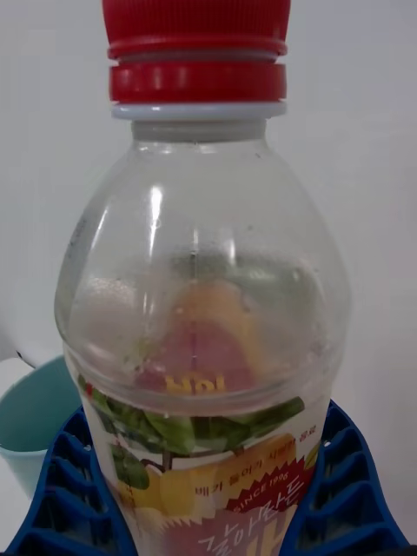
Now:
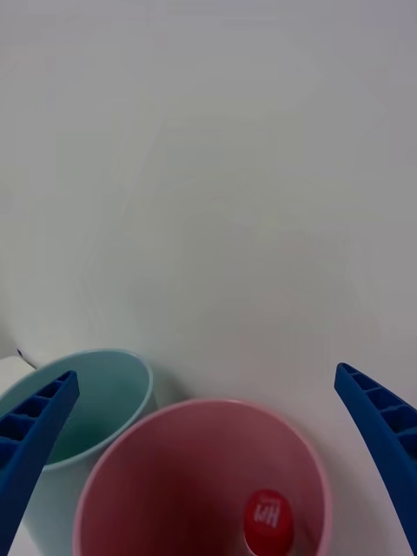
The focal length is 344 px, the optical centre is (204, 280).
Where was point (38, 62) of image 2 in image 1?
[26, 90]
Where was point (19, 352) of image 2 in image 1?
[19, 354]
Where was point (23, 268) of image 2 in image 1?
[20, 275]
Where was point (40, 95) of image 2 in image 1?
[29, 119]
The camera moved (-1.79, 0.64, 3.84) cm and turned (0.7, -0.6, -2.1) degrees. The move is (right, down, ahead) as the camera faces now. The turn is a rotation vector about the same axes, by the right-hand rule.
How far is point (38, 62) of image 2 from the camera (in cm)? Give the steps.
Same point in image 1: (26, 90)
Lens distortion: small
Without the rotation = (26, 90) rotated by (-0.7, 0.6, 2.1) degrees = (39, 90)
Parallax in y = 90 − 62 = 28 px
Pixels from centre = 90 − 280 = -190 px
Depth = (focal length × move down − pixels from centre × move ahead) / parallax = (344 × 0.64 − (-190) × 3.84) / 28 = (220.16 − (-729.6)) / 28 = 949.76 / 28 = 33.9 cm
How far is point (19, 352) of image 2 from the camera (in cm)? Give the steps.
Same point in image 1: (19, 354)
Lens distortion: small
Without the rotation = (19, 354) rotated by (-0.7, 0.6, 2.1) degrees = (20, 351)
Parallax in x = 20 − 19 = 1 px, too small to triangulate
Depth ≈ 83.5 cm
